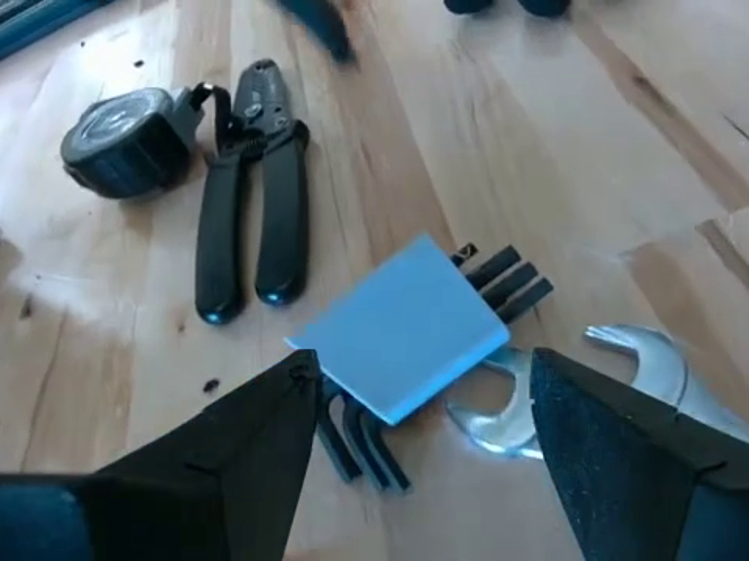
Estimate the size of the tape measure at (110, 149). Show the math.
Real span ≈ 6.3 cm
Edges: (62, 162), (195, 128)
Span in the image = √((195 − 62)² + (162 − 128)²) = 137 px
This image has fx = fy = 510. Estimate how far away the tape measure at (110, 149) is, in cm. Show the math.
Distance from the camera = focal length × real span / span in the image = 510 × 6.3 / 137 = 23.5 cm
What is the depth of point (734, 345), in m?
0.13
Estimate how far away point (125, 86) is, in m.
0.35
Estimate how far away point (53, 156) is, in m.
0.33
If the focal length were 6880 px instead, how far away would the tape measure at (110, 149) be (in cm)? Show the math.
Distance from the camera = focal length × real span / span in the image = 6880 × 6.3 / 137 = 316.4 cm
